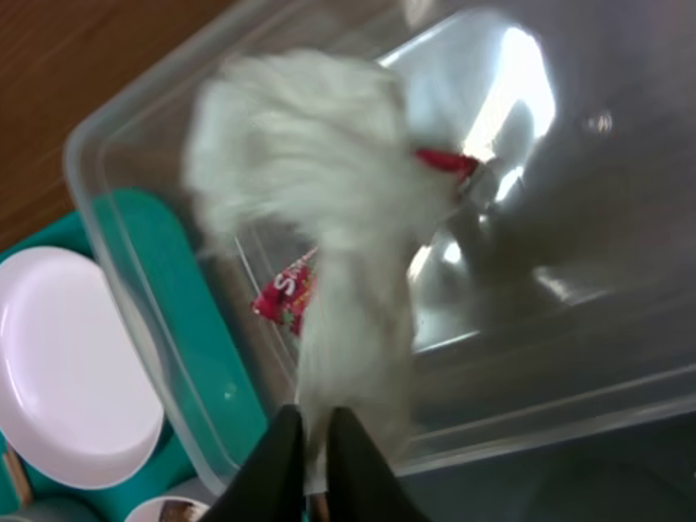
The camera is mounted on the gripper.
(1) how far away is the spot at [267, 380] from the spot at [251, 457]
[millimeters] Just the number.
Solution: 248
(2) Does the spot at [267, 380] appear deeper in the image than the spot at [622, 305]?
Solution: Yes
(3) If you stretched a string from the spot at [598, 115] straight to the spot at [622, 305], how long would it be? [millimeters] Just the number.
Solution: 98
(4) Looking at this photo, what's the depth of the spot at [598, 115]? [millimeters] Just the number.
Solution: 245
